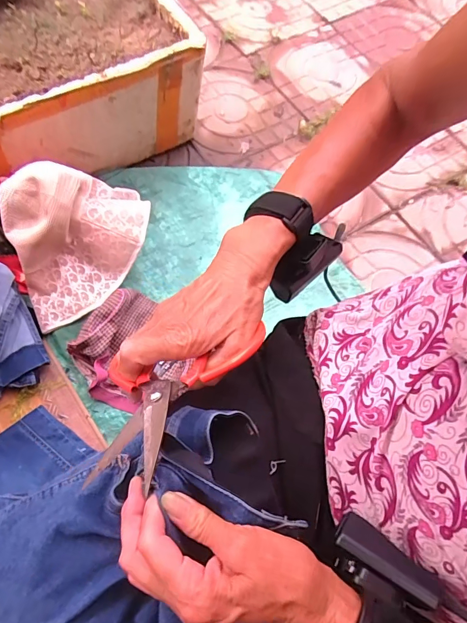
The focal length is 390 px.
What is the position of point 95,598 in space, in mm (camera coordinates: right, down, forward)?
(-93, 195, 227)

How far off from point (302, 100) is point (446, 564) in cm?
107.8

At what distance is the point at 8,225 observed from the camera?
2.198ft

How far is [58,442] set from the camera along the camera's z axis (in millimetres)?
596

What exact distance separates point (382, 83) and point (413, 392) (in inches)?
10.11

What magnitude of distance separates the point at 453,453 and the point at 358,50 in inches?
49.25

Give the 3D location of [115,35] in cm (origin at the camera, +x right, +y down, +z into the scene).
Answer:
(-25.4, -55.8, 86.8)

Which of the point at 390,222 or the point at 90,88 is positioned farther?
the point at 390,222

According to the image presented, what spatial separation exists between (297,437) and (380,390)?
0.248ft

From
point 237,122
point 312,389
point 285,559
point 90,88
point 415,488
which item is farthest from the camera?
point 237,122

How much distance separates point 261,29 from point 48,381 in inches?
43.78

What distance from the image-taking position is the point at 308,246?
1.187 ft

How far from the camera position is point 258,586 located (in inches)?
8.00

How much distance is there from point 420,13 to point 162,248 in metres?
1.067

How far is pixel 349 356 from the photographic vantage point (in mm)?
361

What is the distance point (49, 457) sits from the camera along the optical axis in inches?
22.74

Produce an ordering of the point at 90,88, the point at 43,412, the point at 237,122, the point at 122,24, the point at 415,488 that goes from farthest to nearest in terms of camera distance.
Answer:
the point at 237,122 > the point at 122,24 > the point at 90,88 > the point at 43,412 > the point at 415,488

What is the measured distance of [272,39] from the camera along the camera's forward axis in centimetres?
118.6

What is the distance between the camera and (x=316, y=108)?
1.090 meters

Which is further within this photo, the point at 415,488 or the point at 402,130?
the point at 402,130

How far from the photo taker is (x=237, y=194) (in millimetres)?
887

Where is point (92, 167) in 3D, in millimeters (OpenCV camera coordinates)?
(-313, -304, 862)
